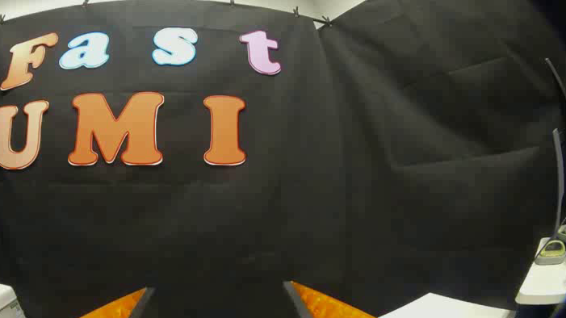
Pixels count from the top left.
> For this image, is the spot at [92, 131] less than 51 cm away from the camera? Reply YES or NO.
NO
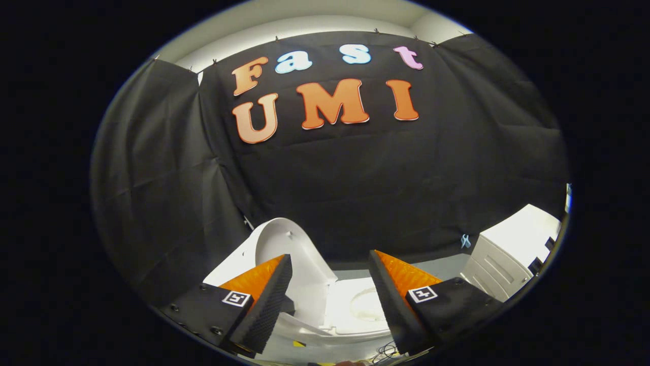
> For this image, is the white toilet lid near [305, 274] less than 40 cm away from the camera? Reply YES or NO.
NO
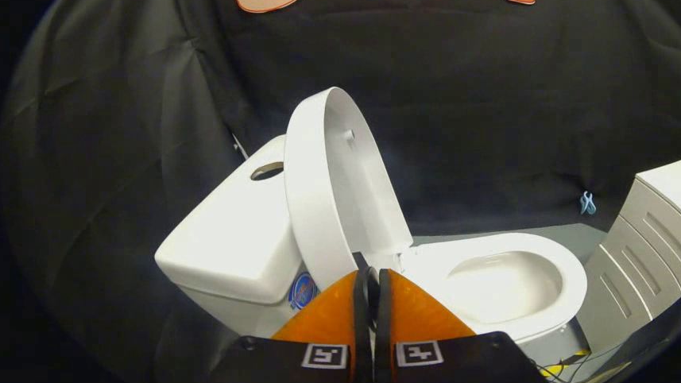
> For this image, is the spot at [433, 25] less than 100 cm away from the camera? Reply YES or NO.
YES
